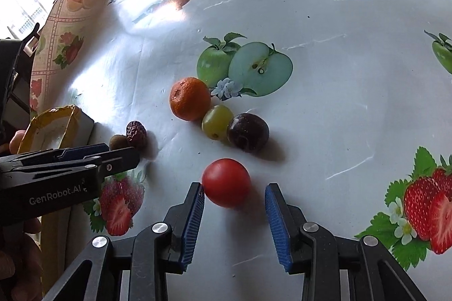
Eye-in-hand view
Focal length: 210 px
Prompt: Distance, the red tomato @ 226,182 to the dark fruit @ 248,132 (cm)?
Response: It comes to 3.6 cm.

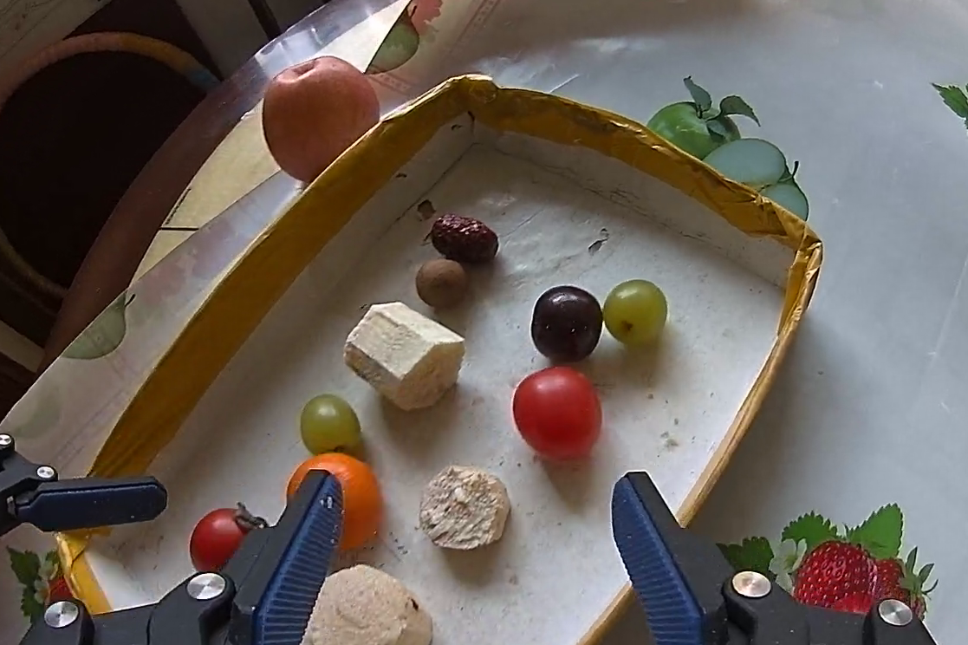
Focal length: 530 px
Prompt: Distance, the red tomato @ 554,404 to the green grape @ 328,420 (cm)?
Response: It comes to 8.6 cm.

